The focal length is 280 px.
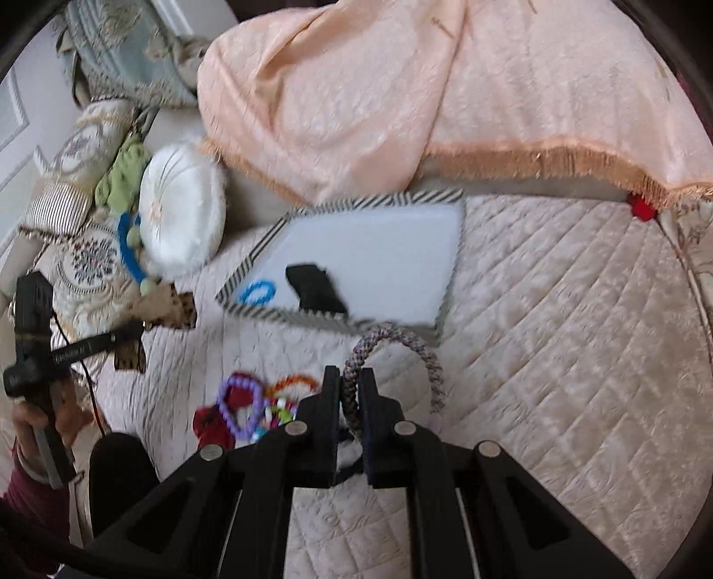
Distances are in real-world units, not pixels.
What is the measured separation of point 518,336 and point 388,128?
32.9 cm

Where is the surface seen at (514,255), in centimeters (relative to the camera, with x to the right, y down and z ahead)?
(19.4, -5.6, 26.5)

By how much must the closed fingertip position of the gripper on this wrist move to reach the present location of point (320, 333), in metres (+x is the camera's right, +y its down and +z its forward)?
(-0.029, -0.004, 0.179)

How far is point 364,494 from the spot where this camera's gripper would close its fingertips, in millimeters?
113

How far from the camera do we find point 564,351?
17.5 cm

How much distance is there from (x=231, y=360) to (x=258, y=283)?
135 millimetres

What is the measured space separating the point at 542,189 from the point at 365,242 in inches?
11.77

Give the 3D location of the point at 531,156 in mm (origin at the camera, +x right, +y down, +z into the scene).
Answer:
(256, -203, 269)

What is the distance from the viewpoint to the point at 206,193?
52.0 cm

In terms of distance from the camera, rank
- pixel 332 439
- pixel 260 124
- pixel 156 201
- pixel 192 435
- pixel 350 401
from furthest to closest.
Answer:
pixel 156 201 → pixel 260 124 → pixel 192 435 → pixel 350 401 → pixel 332 439

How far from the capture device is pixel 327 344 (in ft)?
0.96

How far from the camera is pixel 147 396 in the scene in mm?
356

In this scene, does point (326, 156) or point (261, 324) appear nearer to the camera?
point (261, 324)

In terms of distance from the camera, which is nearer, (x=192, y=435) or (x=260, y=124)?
(x=192, y=435)

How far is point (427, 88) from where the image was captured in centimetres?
27.1

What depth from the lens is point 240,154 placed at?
20.51 inches

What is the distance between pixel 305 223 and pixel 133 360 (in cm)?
38.1

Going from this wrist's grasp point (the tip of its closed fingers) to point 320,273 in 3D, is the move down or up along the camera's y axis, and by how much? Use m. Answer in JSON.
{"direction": "up", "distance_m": 0.073}

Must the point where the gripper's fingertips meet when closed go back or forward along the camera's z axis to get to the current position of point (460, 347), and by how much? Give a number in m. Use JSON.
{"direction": "forward", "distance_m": 0.098}

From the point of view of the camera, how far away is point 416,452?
0.07 meters

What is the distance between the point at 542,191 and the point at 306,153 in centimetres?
42.2

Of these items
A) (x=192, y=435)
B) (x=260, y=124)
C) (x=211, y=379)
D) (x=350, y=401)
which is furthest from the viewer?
(x=260, y=124)

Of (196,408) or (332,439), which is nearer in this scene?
(332,439)

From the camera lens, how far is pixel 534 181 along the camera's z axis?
1.011 ft

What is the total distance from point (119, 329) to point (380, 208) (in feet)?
1.29

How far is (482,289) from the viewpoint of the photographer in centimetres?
25.7

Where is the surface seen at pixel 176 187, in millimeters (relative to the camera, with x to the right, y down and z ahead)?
(-397, -277, 512)
